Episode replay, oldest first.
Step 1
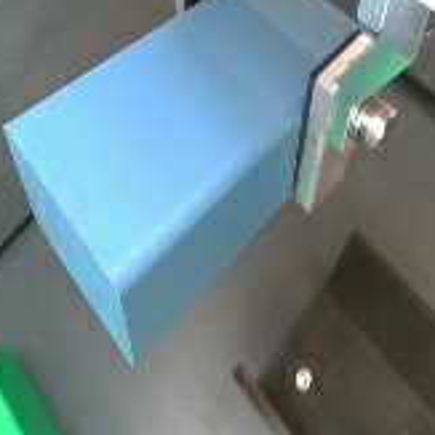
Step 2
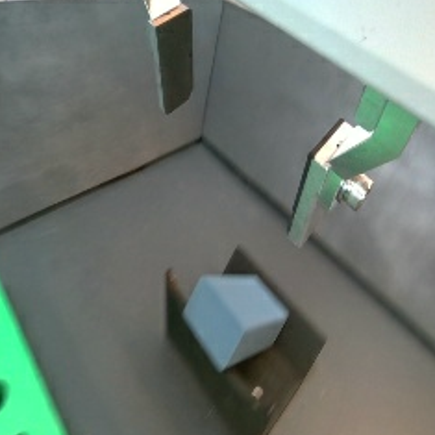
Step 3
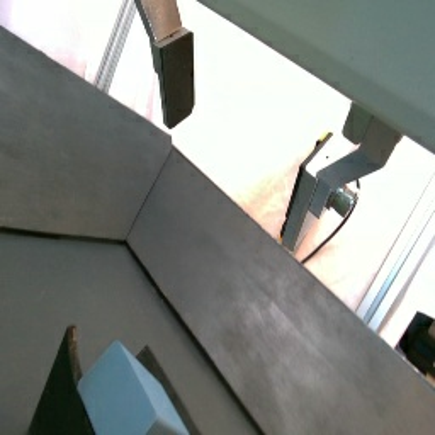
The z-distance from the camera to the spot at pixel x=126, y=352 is 180 mm.
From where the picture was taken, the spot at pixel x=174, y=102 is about 143 mm away.
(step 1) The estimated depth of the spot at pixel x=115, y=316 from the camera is 105 mm.
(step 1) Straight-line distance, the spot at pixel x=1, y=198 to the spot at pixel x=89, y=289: 275 mm.
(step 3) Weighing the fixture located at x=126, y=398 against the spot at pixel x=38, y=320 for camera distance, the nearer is the fixture located at x=126, y=398.
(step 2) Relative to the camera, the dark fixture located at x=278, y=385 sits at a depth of 279 mm.
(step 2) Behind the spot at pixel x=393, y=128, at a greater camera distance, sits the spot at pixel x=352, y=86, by 338 mm.
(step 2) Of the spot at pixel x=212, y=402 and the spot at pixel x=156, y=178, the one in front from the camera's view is the spot at pixel x=212, y=402.
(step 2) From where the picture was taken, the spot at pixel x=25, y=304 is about 303 mm away.
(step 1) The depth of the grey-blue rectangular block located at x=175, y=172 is 108 mm.
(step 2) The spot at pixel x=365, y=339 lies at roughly 330 mm from the camera.
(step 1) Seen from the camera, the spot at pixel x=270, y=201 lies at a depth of 134 mm.
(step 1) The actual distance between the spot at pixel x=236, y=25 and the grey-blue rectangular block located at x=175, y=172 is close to 53 mm.
